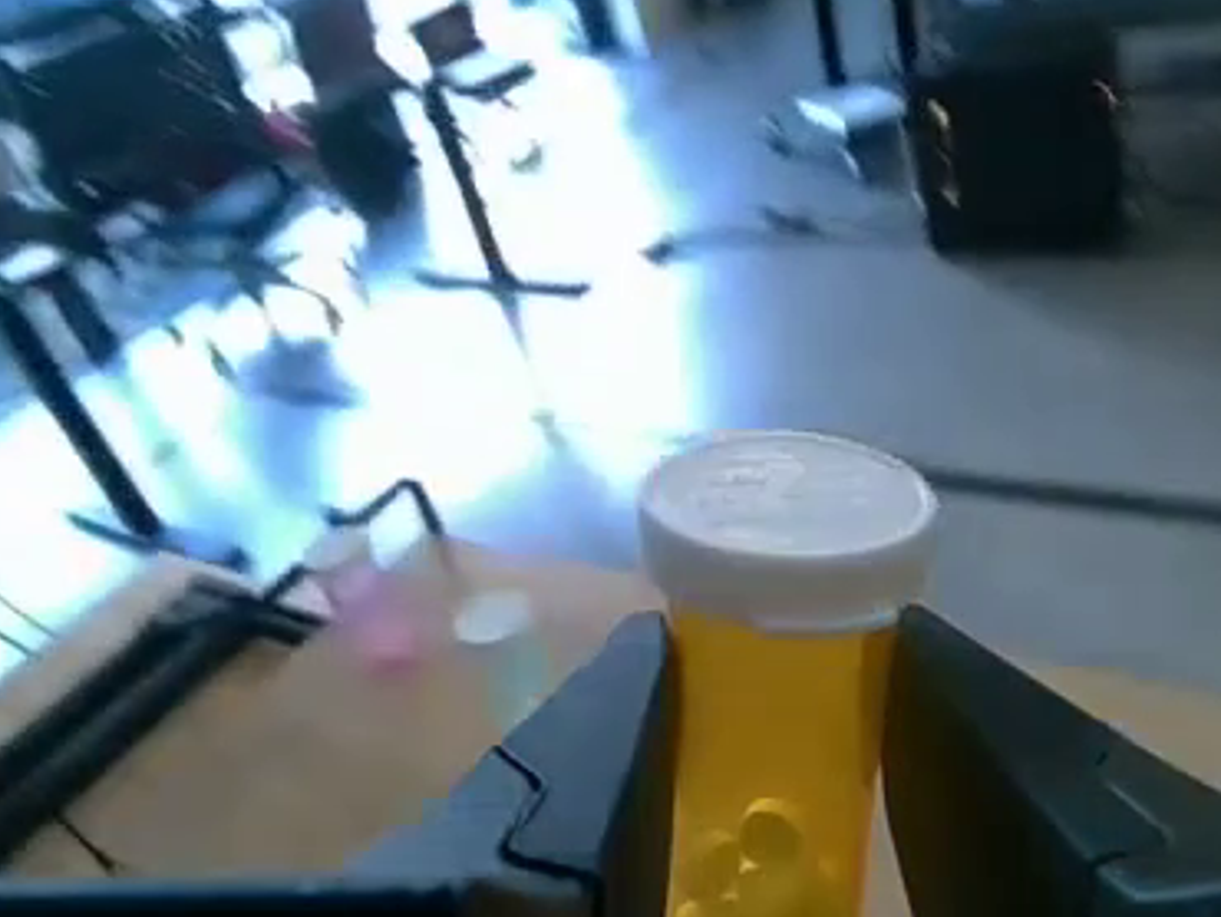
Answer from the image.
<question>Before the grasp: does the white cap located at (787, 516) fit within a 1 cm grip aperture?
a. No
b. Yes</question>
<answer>a. No</answer>
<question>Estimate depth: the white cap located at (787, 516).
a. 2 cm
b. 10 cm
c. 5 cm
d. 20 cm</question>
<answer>b. 10 cm</answer>
